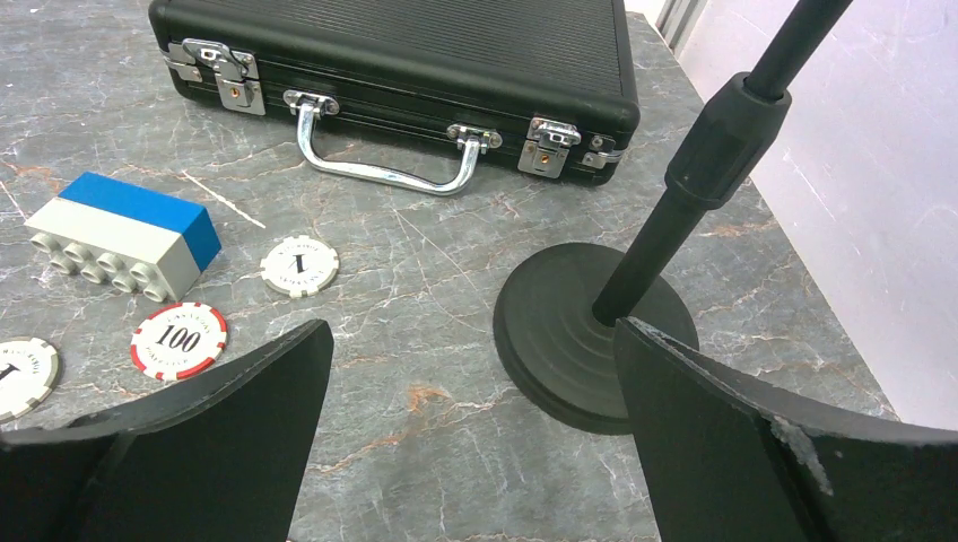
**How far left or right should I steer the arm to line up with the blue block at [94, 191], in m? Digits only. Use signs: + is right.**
-0.182

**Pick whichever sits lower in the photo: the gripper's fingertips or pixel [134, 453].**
pixel [134, 453]

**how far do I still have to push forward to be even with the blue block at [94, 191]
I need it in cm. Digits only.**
9.5

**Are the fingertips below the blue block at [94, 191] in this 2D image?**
yes

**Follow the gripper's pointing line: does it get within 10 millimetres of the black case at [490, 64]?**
no

